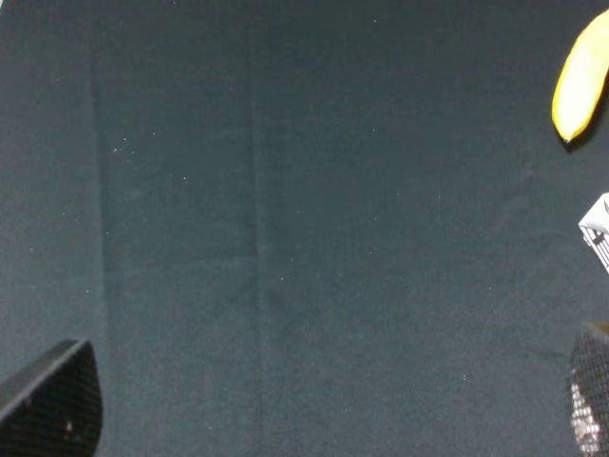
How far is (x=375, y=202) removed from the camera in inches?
16.16

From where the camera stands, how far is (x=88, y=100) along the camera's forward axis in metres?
0.456

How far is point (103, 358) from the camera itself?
0.354 m

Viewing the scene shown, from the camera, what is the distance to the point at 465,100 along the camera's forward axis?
0.458 meters

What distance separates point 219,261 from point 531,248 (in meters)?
0.211

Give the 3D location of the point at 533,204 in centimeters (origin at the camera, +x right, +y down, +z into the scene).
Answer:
(15.8, -1.9, 41.0)

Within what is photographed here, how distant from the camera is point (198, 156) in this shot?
0.430m

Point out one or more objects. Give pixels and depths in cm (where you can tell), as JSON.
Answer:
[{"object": "banana", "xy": [580, 80], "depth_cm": 43.7}, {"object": "carton", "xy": [599, 229]}]

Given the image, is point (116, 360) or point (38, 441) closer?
point (38, 441)

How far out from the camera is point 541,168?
425mm

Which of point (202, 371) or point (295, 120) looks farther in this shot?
point (295, 120)

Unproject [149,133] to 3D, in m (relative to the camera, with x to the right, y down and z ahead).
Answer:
(-0.121, -0.074, 0.440)

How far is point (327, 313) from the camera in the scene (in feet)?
1.209

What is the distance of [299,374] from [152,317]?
0.328 ft

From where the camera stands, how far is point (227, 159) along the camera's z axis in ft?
1.405

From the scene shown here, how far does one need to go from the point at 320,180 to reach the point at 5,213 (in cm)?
22.1

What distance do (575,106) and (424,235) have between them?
15.3cm
